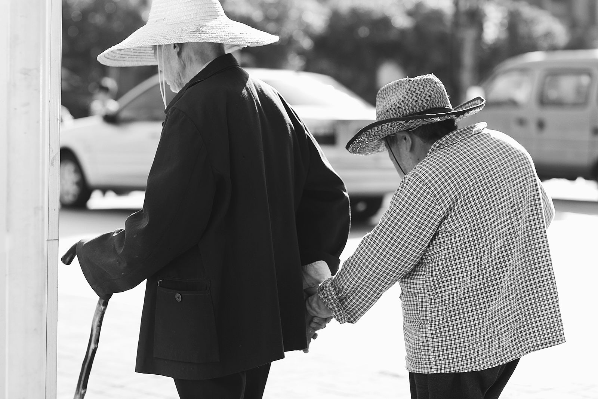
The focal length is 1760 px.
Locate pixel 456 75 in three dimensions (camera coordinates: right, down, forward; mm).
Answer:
(3475, -2731, 38625)

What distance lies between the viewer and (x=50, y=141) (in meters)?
4.83

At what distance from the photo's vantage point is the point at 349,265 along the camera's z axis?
5352 millimetres

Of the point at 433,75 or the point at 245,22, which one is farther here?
the point at 245,22

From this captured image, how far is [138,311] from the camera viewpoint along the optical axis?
463 inches

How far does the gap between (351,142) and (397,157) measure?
0.30 meters

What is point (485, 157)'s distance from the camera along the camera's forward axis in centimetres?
506

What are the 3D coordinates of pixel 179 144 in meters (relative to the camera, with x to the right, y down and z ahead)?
(-0.34, -0.16, 4.98)

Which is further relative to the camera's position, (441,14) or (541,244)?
(441,14)

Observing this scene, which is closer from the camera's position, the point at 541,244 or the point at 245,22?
the point at 541,244

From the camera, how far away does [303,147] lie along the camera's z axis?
5957 mm

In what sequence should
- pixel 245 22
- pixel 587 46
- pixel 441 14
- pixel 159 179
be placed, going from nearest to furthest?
pixel 159 179 < pixel 245 22 < pixel 441 14 < pixel 587 46

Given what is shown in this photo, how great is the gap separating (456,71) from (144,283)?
24975 millimetres

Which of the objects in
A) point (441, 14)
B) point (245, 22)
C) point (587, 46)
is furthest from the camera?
point (587, 46)

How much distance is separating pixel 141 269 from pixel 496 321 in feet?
3.42

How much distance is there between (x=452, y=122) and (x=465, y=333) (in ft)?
2.21

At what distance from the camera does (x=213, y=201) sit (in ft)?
16.9

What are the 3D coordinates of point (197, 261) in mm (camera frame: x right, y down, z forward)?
(-301, 184, 5184)

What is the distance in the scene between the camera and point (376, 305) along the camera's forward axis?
40.8 ft

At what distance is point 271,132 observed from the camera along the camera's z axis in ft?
18.3

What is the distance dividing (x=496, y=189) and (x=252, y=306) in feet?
2.69

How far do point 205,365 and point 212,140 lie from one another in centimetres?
66

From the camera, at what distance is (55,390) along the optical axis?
500 centimetres
